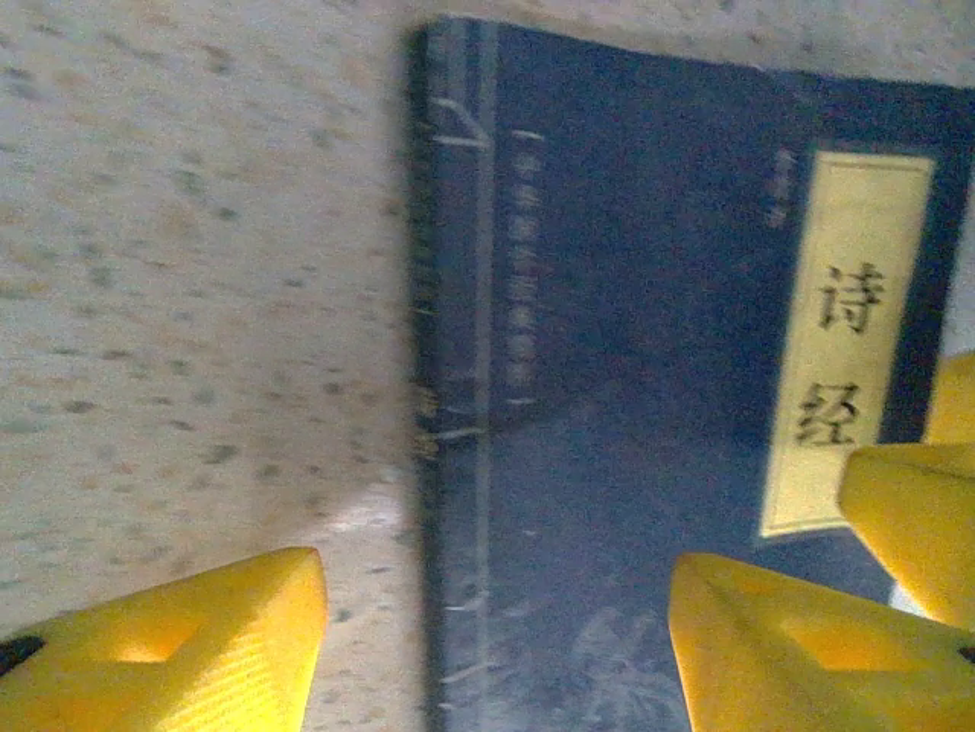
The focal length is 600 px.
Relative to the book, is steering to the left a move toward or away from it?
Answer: away from
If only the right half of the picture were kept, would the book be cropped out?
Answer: no
